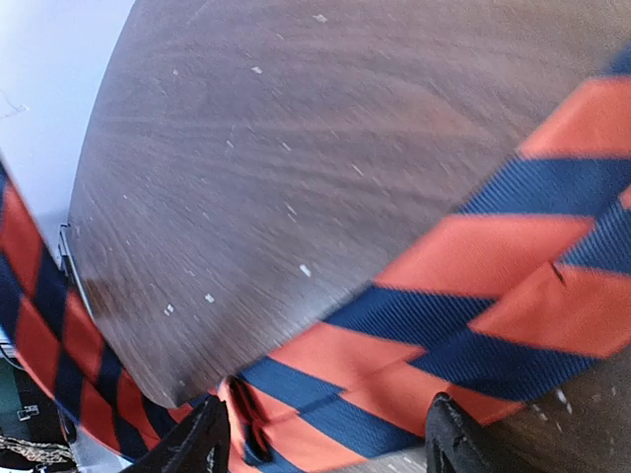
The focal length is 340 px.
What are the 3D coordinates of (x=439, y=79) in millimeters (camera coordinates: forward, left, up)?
(107, -43, 56)

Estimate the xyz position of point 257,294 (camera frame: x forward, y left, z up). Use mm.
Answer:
(153, 29, -28)

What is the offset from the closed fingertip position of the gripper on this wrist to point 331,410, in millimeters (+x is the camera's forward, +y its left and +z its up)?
(28, -3, -15)

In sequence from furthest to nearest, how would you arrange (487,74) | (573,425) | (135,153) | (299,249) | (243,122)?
(135,153) → (243,122) → (299,249) → (487,74) → (573,425)

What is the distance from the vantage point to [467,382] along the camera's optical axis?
0.09 m

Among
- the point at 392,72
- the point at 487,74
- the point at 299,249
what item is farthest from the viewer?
the point at 299,249

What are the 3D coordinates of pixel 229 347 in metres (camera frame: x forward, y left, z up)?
(0.165, 0.048, -0.060)

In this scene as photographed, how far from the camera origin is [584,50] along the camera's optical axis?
0.07 meters

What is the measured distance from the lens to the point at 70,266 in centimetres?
44.0

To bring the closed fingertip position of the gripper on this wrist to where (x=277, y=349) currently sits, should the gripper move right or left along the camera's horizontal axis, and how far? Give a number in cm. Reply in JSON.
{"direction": "left", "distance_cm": 2.1}

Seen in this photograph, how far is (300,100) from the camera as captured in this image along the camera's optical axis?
14.8cm

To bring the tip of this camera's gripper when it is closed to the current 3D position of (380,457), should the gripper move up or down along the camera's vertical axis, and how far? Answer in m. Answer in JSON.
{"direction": "down", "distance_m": 0.031}

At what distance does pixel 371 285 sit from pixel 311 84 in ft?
0.31

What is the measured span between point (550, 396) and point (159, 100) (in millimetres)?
325

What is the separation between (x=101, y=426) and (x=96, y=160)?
15.02 inches

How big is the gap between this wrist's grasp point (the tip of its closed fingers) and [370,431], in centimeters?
3.0

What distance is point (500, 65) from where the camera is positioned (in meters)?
0.09

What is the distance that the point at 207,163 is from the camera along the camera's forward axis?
191 mm

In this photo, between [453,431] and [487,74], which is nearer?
[453,431]

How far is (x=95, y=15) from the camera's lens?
415 millimetres

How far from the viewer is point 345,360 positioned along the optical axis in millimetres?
118

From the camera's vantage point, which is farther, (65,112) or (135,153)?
(65,112)

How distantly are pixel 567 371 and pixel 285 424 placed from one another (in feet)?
0.38

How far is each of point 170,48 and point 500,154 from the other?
30.4cm

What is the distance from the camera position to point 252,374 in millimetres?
150

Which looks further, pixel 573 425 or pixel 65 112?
pixel 65 112

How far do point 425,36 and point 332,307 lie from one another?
11.2 centimetres
